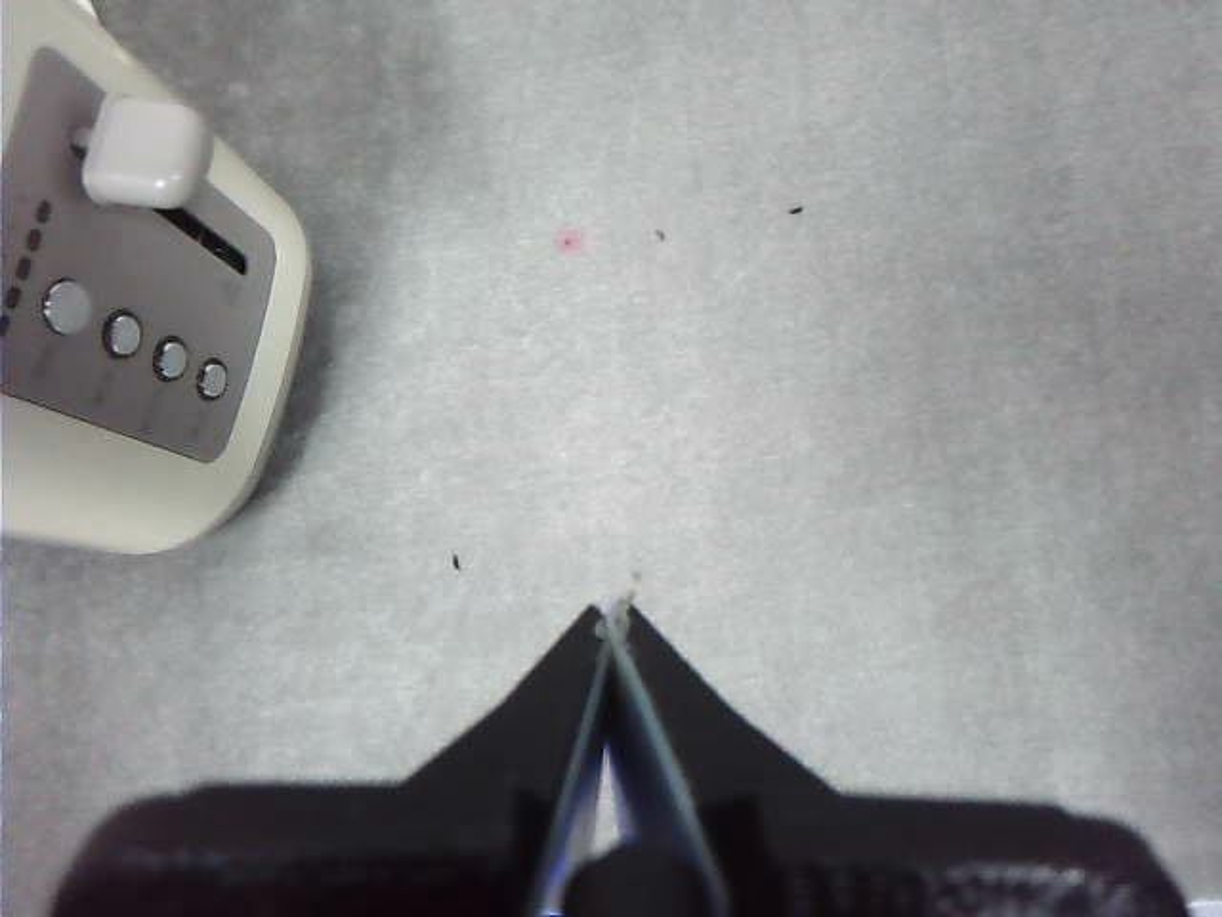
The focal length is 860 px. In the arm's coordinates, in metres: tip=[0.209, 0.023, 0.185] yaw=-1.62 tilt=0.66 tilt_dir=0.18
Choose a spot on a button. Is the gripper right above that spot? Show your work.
Button: pixel (65, 304)
Where the gripper would land: (705, 662)
Error right in the image: about -0.152 m
Error up in the image: about 0.083 m
Image right, in the arm's axes = (cos(yaw), sin(yaw)) = (cos(-1.62), sin(-1.62)) = (-0.049, -0.999)
Image up, in the arm's axes = (-sin(yaw), cos(yaw)) = (0.999, -0.049)
Move = error right * image right + error up * image up = -0.152 * (-0.049, -0.999) + 0.083 * (0.999, -0.049) = (0.090, 0.148) m
New position = tip + move = (0.209, 0.023) + (0.090, 0.148) = (0.299, 0.171) m
Length of the move = sqrt(0.090^2 + 0.148^2) = 0.173 m
Lined up (within 0.02 m)? 0.173 >= 0.02, so no
